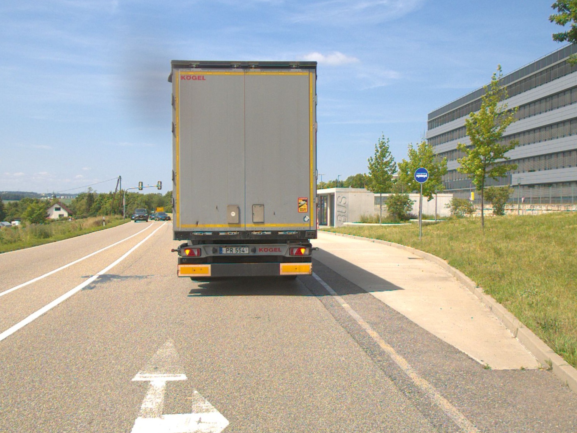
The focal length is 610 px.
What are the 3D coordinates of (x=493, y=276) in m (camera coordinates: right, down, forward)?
(4.04, 1.13, 12.21)

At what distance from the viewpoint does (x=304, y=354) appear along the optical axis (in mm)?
6522

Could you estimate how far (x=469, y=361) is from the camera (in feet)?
20.7

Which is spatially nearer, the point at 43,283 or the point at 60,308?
the point at 60,308

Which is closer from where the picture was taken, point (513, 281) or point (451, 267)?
point (513, 281)

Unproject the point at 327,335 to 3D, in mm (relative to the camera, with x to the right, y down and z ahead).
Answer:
(477, 1397, 7553)

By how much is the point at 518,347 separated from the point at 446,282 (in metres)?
6.10

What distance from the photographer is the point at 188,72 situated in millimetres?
10327

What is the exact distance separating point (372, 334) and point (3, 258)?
16.9 m

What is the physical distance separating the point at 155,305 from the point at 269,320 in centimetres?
234

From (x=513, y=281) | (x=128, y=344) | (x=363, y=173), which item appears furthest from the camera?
(x=363, y=173)

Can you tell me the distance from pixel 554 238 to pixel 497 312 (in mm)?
9618

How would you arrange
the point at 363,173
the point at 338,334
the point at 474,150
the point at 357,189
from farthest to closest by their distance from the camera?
the point at 357,189, the point at 363,173, the point at 474,150, the point at 338,334

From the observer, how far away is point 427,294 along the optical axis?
1120cm

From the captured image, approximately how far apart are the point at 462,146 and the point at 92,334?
21836 millimetres

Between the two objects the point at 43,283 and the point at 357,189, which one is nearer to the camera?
the point at 43,283

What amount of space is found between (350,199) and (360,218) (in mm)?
5628

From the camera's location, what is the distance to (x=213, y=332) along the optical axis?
7.73 m

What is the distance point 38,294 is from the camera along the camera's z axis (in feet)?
36.5

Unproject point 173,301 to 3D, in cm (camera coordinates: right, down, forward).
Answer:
(-192, 135, 1018)

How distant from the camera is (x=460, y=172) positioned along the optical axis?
26746 millimetres

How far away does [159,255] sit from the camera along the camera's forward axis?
20573 millimetres

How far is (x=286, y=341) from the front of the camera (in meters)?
7.18
